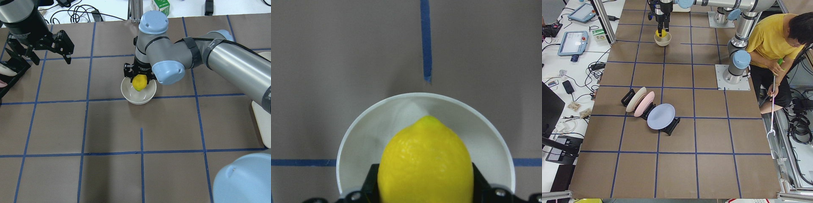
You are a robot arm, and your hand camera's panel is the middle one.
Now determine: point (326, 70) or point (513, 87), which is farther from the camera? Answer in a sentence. Between point (513, 87) and point (326, 70), the one that lies farther from the camera is point (326, 70).
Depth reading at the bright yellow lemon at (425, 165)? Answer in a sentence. Measured from the camera, the bright yellow lemon at (425, 165) is 0.122 meters away.
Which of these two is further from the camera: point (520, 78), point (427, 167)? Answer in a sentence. When point (520, 78) and point (427, 167) are compared by camera distance, the farther is point (520, 78).
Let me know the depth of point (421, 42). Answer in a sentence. The z-distance from the camera to point (421, 42) is 0.220 meters.
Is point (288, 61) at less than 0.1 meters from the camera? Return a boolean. False
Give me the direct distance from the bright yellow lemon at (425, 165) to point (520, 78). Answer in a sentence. The bright yellow lemon at (425, 165) and point (520, 78) sit about 0.153 meters from each other.
